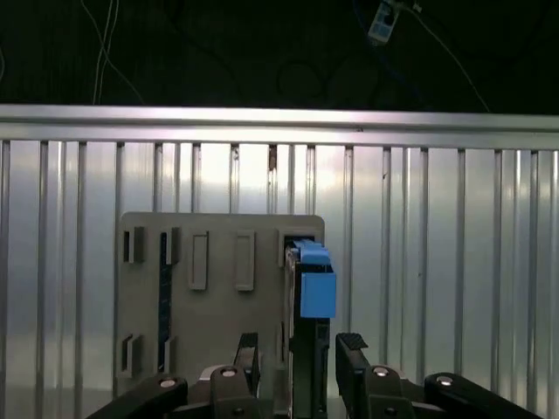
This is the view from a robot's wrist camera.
i need the depth for the point at <441, 326>
(Unit: inches) 14.3 in
i need the depth for the point at <162, 286>
(Unit: inches) 13.1 in
i need the depth for the point at <16, 234>
(Unit: inches) 14.1 in
i need the depth for the point at <444, 393>
(Unit: inches) 4.2 in
i need the depth for the point at <114, 100>
(Unit: inches) 47.0 in
i need the depth for the point at <108, 128>
(Unit: inches) 14.2 in
